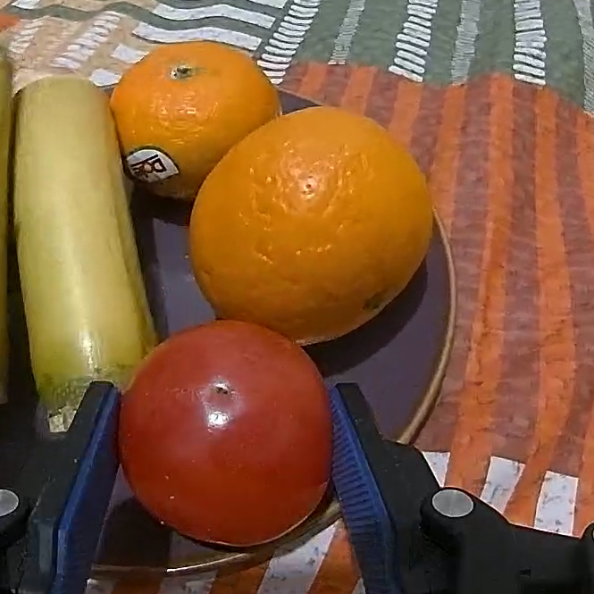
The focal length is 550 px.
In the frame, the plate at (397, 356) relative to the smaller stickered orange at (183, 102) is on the right.
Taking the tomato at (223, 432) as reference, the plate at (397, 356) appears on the right side in the photo.
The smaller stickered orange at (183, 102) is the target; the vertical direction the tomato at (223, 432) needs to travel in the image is up.
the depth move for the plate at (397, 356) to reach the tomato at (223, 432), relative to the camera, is closer
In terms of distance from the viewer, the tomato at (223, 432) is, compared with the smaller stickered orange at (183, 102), closer.
